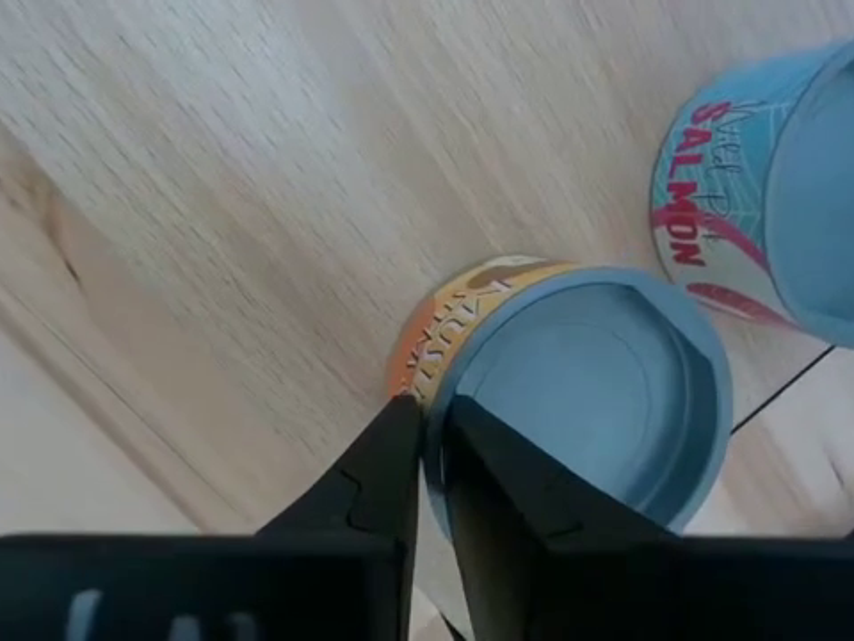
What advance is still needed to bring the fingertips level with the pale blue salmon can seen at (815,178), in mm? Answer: 38 mm.
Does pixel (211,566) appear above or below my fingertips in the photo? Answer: Below.
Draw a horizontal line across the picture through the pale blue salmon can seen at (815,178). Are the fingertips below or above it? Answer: Below.
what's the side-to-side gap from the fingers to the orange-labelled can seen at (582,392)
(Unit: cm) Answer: Right 3.2 cm.
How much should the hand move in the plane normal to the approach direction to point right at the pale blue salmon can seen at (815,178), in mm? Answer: Right 90 mm, up 41 mm.
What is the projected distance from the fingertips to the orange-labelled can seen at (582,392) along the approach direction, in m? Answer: 0.011 m.
